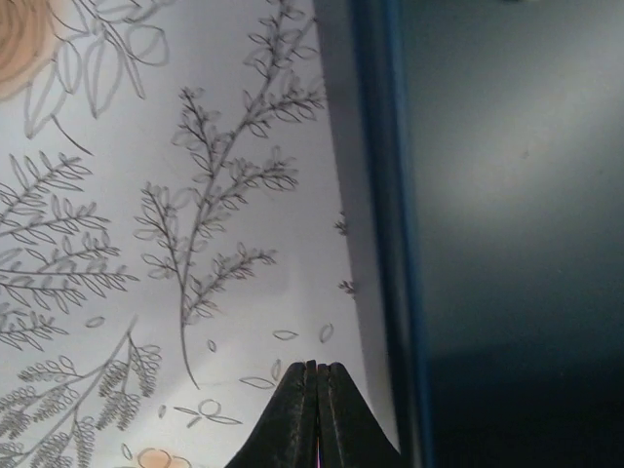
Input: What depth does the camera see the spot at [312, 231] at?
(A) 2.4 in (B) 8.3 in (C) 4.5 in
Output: (C)
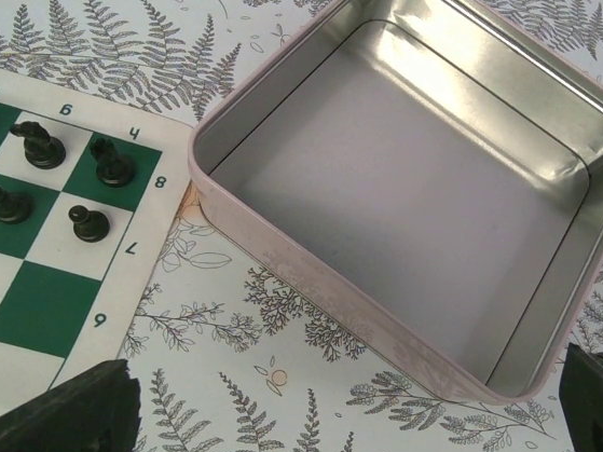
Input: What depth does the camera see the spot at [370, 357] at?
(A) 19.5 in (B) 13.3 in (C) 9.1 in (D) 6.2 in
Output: (C)
